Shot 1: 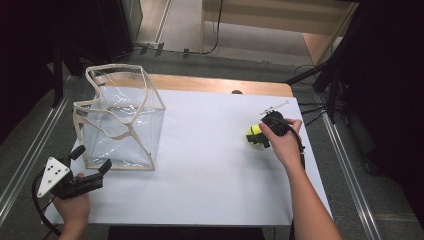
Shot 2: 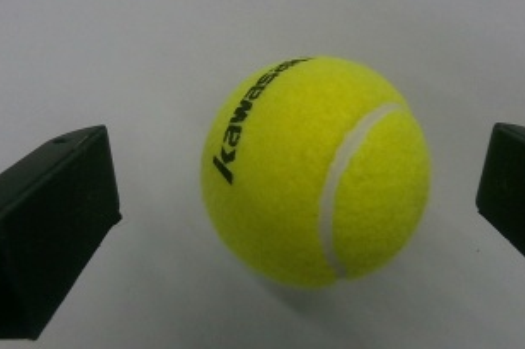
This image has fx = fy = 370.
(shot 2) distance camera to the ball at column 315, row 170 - 8.5 cm
